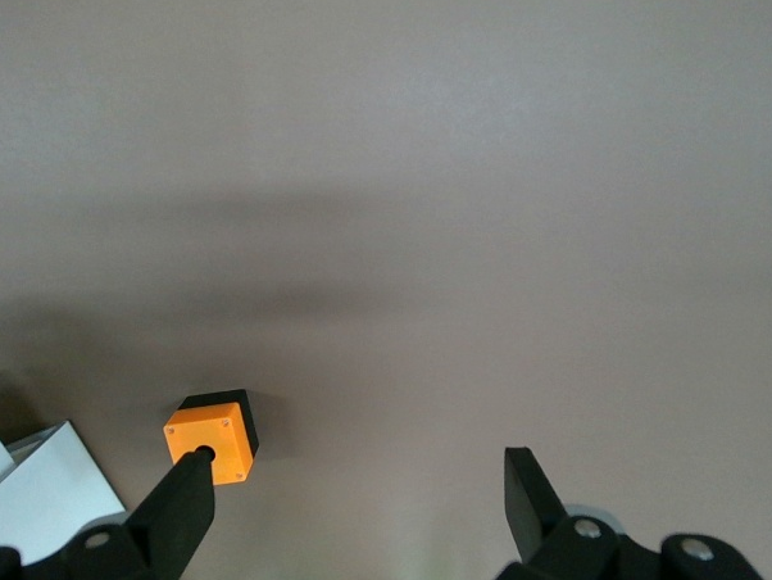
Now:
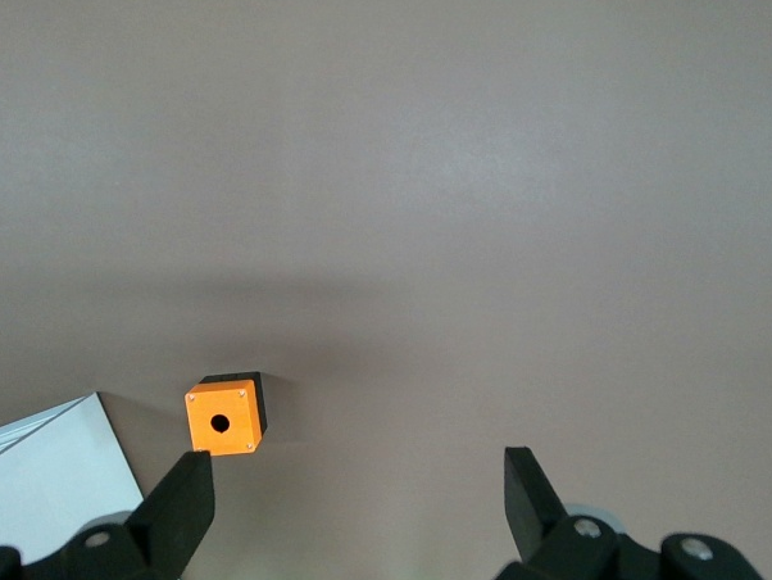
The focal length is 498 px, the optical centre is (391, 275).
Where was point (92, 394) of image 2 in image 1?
[65, 423]
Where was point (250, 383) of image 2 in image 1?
[235, 406]
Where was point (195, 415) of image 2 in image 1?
[177, 447]
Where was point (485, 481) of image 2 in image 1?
[494, 486]
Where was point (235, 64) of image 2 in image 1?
[182, 42]
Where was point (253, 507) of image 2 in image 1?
[251, 524]
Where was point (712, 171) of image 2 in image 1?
[749, 144]
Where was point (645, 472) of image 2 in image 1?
[663, 469]
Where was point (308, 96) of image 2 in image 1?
[273, 77]
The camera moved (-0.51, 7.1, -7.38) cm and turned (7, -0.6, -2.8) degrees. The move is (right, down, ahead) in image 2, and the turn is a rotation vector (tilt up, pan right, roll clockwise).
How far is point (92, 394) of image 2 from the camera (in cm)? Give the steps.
Same point in image 1: (65, 423)
Lens distortion: small
With the camera's turn undone = (65, 423) rotated by (-7, 0.6, 2.8) degrees = (50, 474)
Parallax in y = 474 - 394 = 80 px
Pixels from centre = 474 - 275 = 199 px
Depth = (focal length * move down - pixels from centre * move ahead) / parallax = (498 * 7.1 - 199 * (-7.38)) / 80 = (3535.8 - (-1468.62)) / 80 = 5004.42 / 80 = 62.6 cm
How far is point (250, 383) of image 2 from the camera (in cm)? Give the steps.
Same point in image 1: (235, 406)
Lens distortion: small
With the camera's turn undone = (235, 406) rotated by (-7, 0.6, 2.8) degrees = (227, 465)
Parallax in y = 465 - 383 = 82 px
Pixels from centre = 465 - 275 = 190 px
Depth = (focal length * move down - pixels from centre * move ahead) / parallax = (498 * 7.1 - 190 * (-7.38)) / 82 = (3535.8 - (-1402.2)) / 82 = 4938 / 82 = 60.2 cm
